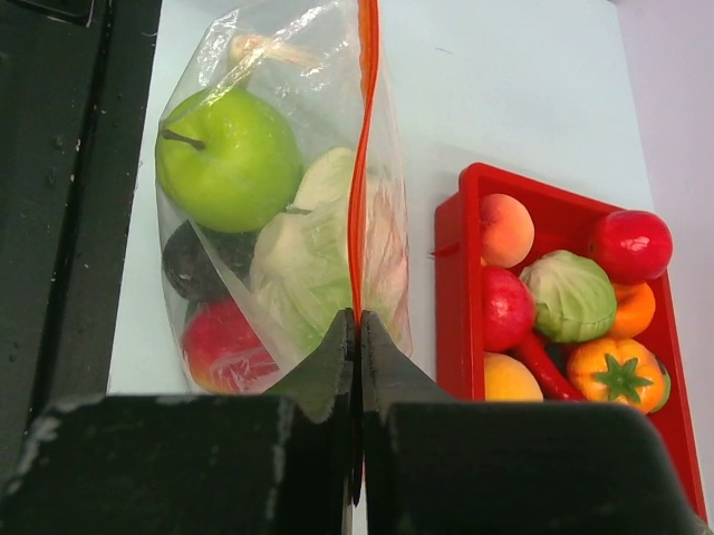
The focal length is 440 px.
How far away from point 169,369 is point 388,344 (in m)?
0.270

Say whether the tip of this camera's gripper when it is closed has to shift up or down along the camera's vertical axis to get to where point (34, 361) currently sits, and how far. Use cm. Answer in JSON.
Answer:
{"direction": "down", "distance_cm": 4.5}

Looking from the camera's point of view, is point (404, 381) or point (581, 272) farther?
point (581, 272)

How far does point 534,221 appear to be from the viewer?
0.489 m

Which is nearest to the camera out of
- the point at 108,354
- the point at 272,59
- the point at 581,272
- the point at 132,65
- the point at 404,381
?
the point at 404,381

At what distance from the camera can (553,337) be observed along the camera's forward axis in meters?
0.433

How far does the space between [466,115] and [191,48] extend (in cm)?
31.3

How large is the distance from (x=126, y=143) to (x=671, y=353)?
580mm

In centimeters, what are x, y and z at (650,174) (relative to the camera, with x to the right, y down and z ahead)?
(44.5, -14.8, 66.4)

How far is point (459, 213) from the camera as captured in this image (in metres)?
0.399

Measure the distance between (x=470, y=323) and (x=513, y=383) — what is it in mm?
63

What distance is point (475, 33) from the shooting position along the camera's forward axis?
57.0 centimetres

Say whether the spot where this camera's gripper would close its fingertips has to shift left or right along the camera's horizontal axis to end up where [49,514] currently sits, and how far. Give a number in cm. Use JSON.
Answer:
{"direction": "left", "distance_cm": 2.0}

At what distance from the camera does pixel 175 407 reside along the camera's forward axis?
0.035 m

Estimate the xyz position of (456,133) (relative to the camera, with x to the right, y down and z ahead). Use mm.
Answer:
(112, -162, 513)

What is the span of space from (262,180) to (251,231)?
0.029 metres

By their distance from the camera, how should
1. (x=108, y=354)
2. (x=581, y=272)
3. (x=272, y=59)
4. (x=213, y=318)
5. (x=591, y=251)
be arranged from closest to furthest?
(x=272, y=59), (x=213, y=318), (x=108, y=354), (x=581, y=272), (x=591, y=251)

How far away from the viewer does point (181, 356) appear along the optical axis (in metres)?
0.313

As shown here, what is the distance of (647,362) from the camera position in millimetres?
388

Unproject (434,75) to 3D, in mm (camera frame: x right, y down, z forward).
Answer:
(87, -234, 520)

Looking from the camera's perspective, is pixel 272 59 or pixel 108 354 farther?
pixel 108 354

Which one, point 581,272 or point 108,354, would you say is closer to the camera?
point 108,354

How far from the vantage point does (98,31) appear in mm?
359

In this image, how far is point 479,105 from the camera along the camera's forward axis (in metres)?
0.541

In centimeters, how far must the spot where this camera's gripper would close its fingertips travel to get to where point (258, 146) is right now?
12.7

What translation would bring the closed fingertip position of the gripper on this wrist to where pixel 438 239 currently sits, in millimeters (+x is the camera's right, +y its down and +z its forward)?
(80, -49, 300)

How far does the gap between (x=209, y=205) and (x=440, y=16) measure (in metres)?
0.467
